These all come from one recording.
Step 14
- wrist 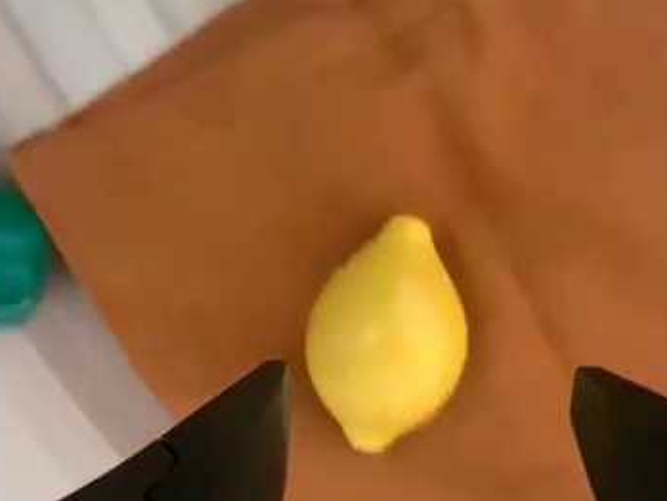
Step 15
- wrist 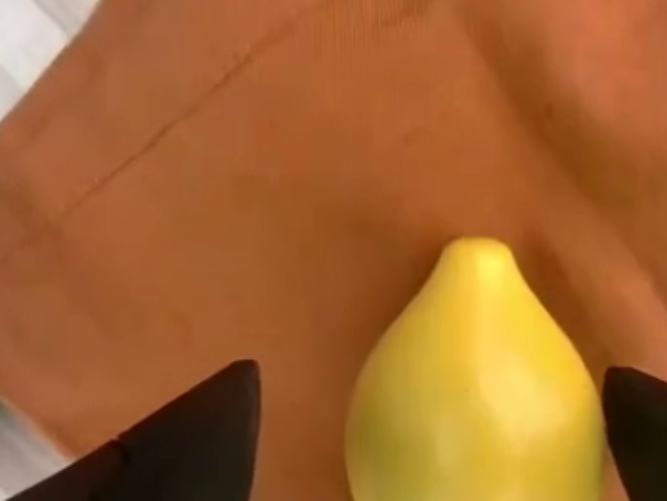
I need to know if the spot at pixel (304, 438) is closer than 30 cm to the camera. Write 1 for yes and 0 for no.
1
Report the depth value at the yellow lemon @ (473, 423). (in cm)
9.7 cm
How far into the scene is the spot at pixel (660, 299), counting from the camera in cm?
11.3 cm
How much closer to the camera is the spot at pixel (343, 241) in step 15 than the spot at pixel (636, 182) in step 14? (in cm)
6.3 cm
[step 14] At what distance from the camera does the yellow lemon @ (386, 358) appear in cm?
15.9 cm
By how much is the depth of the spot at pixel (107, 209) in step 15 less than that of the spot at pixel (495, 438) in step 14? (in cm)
6.9 cm
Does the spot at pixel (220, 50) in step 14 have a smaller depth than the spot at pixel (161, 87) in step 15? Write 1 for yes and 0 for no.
0
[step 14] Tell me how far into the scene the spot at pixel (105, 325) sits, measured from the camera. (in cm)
19.3 cm
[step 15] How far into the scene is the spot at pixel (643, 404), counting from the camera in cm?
9.1 cm
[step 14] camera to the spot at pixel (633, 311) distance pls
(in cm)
18.6 cm
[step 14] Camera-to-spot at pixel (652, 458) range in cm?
8.0 cm
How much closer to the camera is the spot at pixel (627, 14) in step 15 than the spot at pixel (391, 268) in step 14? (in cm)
6.5 cm
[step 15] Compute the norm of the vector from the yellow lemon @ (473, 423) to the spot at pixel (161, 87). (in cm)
7.9 cm
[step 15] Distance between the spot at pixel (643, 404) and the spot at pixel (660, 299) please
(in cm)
3.0 cm
